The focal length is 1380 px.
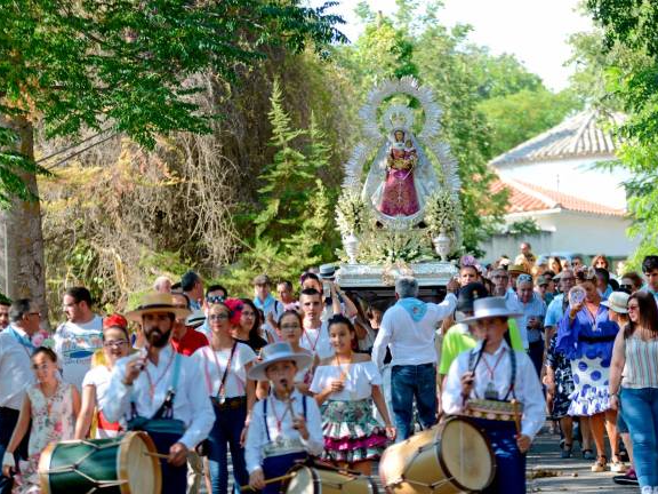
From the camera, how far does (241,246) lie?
93.8 ft

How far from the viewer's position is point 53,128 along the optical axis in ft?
57.3

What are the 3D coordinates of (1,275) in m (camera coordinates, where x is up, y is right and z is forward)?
(-0.36, -4.21, 17.81)

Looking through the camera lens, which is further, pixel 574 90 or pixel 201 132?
pixel 574 90

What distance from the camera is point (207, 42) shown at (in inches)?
671

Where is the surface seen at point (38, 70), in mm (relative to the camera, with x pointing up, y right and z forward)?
(2016, -3319, 15810)

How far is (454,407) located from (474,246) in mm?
27950

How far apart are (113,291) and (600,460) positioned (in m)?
15.2

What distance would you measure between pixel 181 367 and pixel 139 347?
1.05m

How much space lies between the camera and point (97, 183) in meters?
26.7

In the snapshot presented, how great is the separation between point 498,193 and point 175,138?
59.9 ft

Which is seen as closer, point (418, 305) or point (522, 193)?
point (418, 305)

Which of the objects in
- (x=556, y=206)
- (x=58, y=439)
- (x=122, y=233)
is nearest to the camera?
(x=58, y=439)

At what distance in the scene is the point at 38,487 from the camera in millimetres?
10527

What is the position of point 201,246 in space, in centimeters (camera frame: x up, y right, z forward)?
(1, -263, 2855)

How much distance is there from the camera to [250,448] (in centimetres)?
894

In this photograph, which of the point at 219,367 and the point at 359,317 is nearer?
the point at 219,367

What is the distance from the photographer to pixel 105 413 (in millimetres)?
8610

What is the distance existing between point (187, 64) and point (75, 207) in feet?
34.1

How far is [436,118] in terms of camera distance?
76.6ft

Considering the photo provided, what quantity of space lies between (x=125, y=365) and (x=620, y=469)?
6468 millimetres

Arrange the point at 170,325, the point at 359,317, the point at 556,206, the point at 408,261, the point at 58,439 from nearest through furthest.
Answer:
the point at 170,325, the point at 58,439, the point at 359,317, the point at 408,261, the point at 556,206

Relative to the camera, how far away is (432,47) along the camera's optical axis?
43096mm
